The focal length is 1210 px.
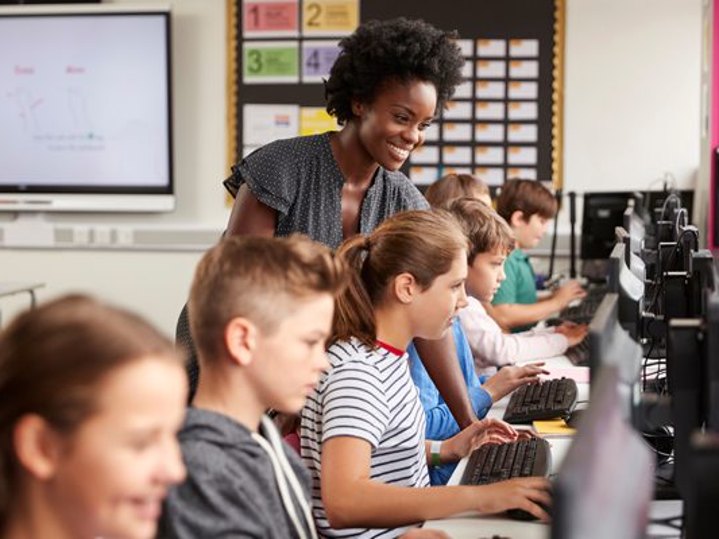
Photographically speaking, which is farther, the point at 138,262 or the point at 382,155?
the point at 138,262

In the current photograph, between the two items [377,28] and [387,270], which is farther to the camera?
[377,28]

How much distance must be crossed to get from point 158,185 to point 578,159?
2138 mm

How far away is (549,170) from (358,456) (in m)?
4.35

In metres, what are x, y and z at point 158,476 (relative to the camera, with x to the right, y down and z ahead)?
(-0.17, 0.17, 1.01)

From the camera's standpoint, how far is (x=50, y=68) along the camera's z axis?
20.9ft

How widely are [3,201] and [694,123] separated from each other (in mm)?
3585

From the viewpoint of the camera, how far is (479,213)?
3.17 m

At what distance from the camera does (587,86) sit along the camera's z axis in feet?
19.7

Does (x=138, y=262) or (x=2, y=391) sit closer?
(x=2, y=391)

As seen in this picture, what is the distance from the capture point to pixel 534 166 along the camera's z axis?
19.9 feet

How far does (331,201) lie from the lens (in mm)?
2714

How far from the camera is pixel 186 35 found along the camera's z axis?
6.23 m

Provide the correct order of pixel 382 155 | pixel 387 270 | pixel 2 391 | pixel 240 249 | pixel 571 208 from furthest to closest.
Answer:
pixel 571 208, pixel 382 155, pixel 387 270, pixel 240 249, pixel 2 391

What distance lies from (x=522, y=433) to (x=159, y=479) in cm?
148

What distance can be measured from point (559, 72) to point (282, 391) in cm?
472

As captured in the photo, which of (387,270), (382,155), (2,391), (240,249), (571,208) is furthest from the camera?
(571,208)

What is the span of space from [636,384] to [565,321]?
9.10 feet

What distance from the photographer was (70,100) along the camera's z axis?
6349 millimetres

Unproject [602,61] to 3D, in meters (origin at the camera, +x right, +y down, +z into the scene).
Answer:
(1.20, -1.03, 5.97)

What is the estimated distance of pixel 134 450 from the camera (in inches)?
39.9

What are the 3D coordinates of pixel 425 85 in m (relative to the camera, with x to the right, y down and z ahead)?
(0.14, -0.40, 2.65)

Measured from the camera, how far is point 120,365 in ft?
3.41
